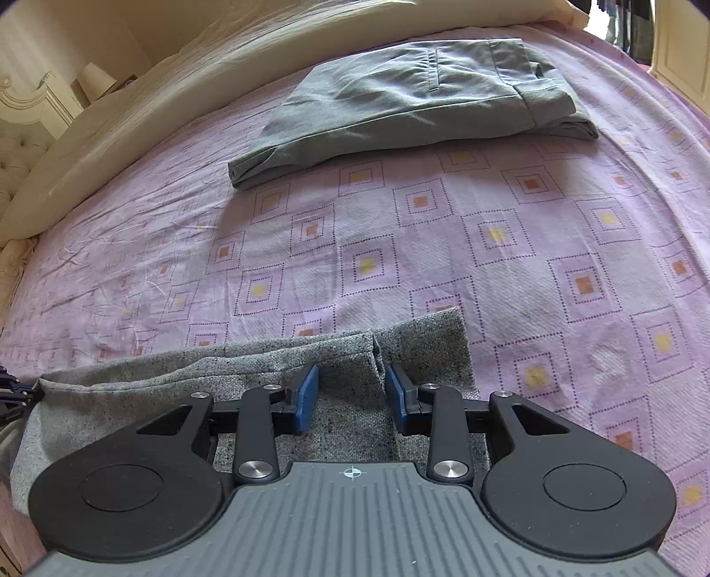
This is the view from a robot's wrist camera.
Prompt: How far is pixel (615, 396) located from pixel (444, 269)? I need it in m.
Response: approximately 0.119 m

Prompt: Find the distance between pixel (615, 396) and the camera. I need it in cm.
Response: approximately 11.6 cm

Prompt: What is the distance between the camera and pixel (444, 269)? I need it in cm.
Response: approximately 18.4 cm

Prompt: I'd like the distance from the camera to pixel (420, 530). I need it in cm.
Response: approximately 4.2 cm

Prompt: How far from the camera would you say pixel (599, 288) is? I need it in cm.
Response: approximately 14.5 cm

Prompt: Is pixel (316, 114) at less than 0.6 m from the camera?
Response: yes

